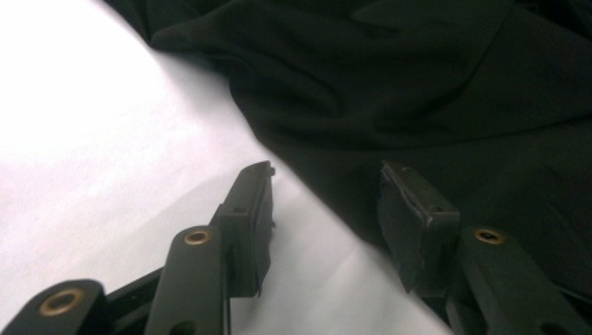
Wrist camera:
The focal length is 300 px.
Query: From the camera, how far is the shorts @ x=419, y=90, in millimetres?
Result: The estimated depth of the shorts @ x=419, y=90 from the camera is 135 mm.
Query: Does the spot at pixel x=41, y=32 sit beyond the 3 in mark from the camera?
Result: yes
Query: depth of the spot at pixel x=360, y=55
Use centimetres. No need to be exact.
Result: From the lens, the spot at pixel x=360, y=55 is about 13 cm away.
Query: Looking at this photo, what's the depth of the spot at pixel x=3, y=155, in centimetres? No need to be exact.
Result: Measured from the camera, the spot at pixel x=3, y=155 is 11 cm away.
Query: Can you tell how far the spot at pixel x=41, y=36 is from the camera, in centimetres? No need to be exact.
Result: Relative to the camera, the spot at pixel x=41, y=36 sits at a depth of 13 cm.
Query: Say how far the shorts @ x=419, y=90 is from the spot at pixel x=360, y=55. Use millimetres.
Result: The 3D distance between the shorts @ x=419, y=90 and the spot at pixel x=360, y=55 comes to 30 mm.
